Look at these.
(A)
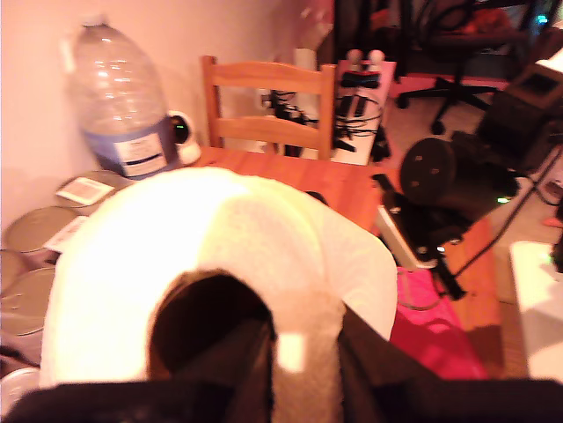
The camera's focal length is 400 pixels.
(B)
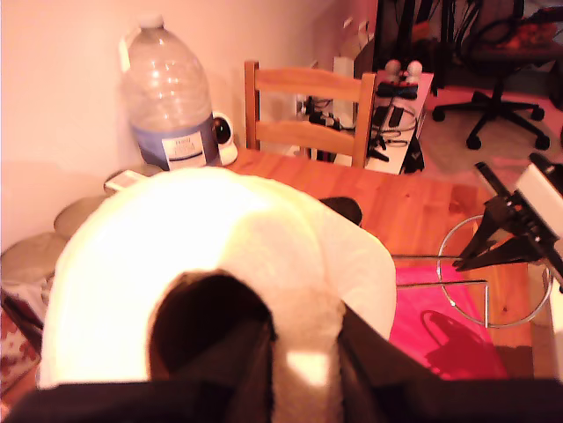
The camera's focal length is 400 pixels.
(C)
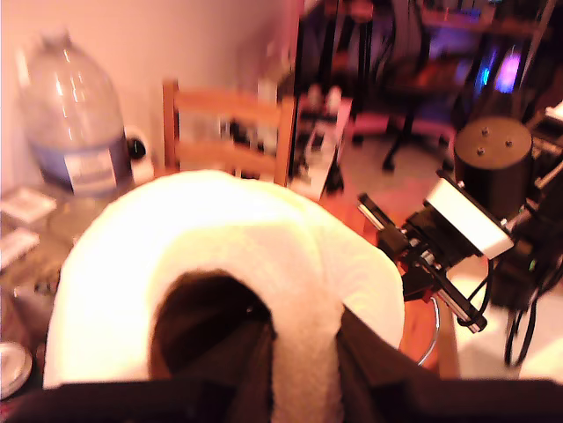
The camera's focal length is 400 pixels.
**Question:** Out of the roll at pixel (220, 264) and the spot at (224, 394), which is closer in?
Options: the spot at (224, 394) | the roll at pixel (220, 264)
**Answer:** the spot at (224, 394)

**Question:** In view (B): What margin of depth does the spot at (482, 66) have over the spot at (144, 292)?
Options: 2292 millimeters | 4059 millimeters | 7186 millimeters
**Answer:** 2292 millimeters

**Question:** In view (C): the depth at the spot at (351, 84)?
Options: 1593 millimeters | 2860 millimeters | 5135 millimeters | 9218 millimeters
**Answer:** 2860 millimeters

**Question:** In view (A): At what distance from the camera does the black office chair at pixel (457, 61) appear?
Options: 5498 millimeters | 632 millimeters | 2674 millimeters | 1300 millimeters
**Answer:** 2674 millimeters

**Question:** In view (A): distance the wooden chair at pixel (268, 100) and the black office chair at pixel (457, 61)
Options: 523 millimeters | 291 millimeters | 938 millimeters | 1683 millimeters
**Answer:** 1683 millimeters

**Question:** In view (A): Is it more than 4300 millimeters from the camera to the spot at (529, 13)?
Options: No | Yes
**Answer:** No

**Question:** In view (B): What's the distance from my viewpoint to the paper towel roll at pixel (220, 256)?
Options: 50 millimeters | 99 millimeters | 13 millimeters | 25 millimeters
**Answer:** 99 millimeters

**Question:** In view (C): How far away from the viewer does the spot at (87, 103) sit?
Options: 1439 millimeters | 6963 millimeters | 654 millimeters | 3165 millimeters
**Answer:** 654 millimeters

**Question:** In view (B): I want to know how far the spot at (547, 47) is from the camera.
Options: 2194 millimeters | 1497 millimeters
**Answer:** 2194 millimeters

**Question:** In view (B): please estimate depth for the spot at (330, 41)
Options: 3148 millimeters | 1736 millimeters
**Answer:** 1736 millimeters

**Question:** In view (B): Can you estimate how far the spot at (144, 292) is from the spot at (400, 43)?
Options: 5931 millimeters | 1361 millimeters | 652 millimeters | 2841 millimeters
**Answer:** 2841 millimeters

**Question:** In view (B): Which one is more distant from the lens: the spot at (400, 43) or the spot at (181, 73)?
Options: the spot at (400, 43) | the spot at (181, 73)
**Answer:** the spot at (400, 43)

